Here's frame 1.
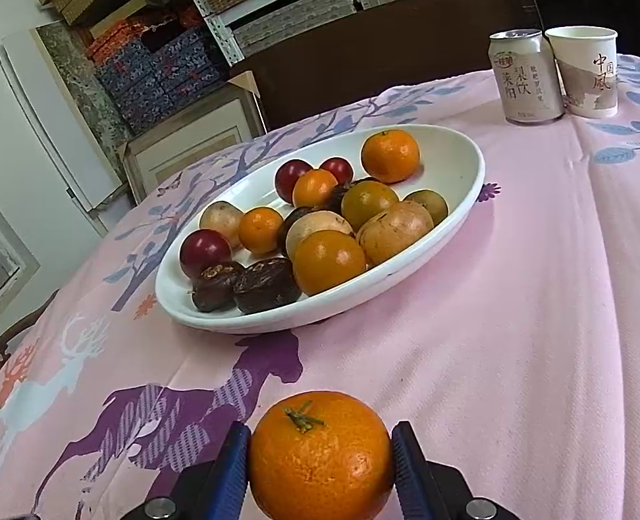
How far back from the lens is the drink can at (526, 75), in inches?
12.4
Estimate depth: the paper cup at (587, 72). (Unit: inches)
11.1
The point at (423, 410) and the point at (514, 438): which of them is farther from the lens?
point at (423, 410)
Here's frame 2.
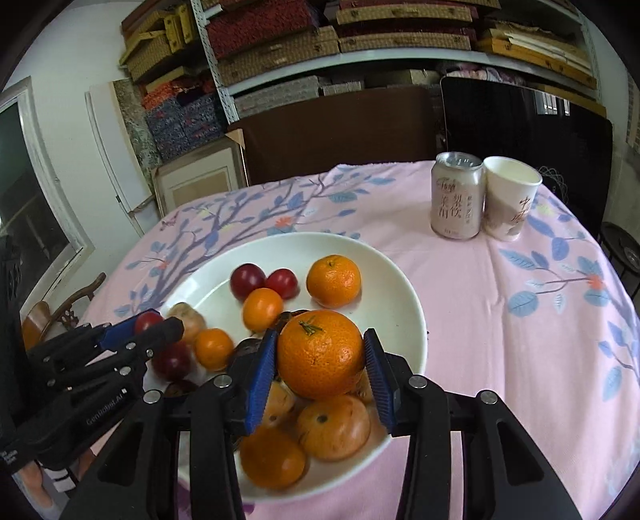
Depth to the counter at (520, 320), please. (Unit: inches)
6.3
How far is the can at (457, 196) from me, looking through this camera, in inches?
8.7
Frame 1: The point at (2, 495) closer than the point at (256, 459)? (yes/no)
no
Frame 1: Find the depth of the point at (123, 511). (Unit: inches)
6.8
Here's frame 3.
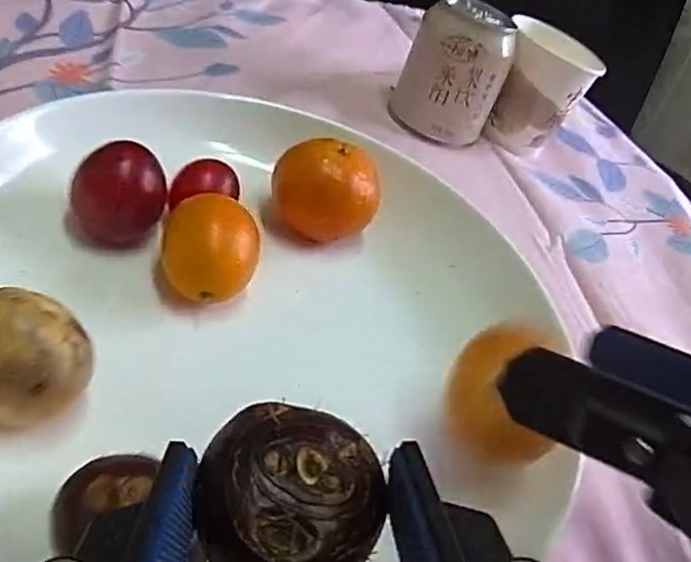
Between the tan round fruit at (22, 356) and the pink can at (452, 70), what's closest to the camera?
tan round fruit
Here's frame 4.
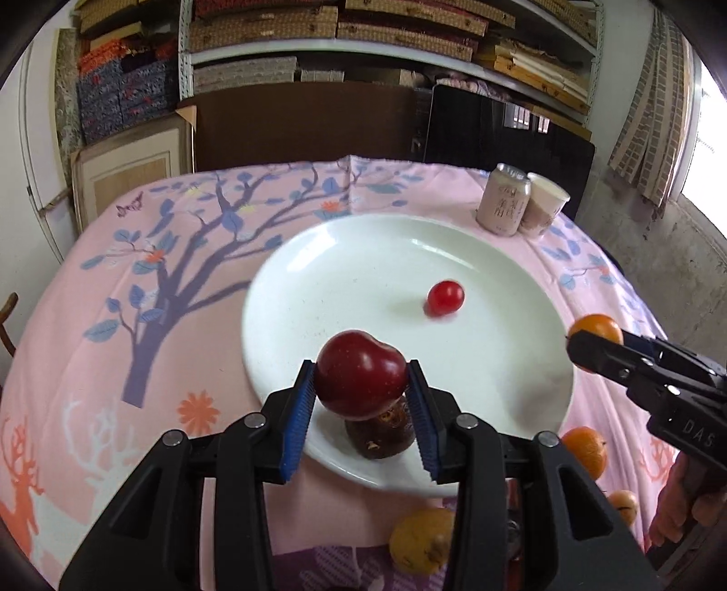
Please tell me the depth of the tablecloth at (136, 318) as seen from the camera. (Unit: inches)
7.7
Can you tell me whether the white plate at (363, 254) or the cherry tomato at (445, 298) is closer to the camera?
cherry tomato
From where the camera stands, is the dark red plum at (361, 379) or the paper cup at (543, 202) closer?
dark red plum
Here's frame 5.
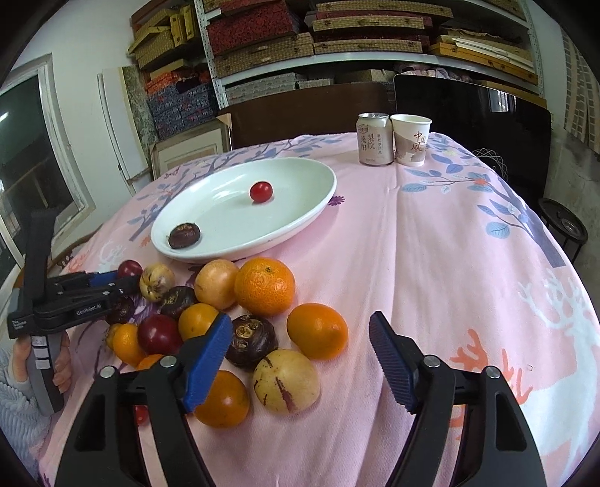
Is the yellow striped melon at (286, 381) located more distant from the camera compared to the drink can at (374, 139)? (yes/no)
no
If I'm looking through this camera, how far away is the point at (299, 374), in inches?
4.4
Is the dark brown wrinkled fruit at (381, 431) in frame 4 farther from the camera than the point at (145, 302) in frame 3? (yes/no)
no
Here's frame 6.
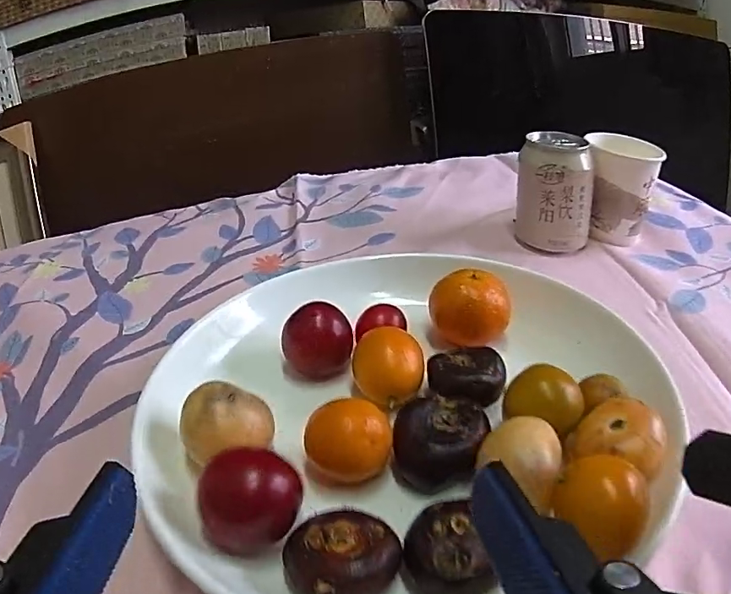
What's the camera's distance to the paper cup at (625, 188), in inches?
15.2
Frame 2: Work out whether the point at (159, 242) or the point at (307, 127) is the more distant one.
point at (307, 127)
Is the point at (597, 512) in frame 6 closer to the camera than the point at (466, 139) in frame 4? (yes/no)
yes
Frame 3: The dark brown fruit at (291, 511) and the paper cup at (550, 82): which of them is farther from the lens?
paper cup
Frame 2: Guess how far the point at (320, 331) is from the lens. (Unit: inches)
4.2
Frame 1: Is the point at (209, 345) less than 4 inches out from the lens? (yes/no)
no
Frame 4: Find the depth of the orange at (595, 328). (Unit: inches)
4.5
